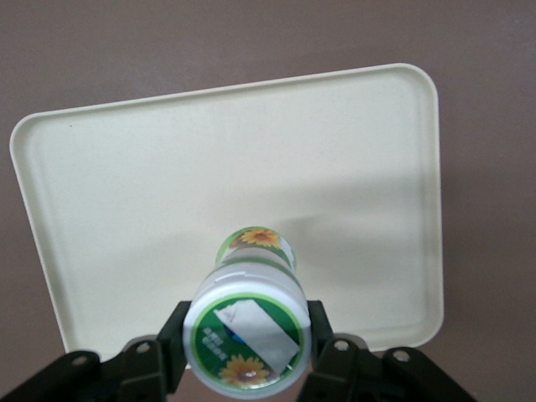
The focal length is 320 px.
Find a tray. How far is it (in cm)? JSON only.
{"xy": [136, 188], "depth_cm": 30.5}
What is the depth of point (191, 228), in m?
0.311
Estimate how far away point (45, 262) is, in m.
0.315
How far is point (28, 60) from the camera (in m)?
0.288
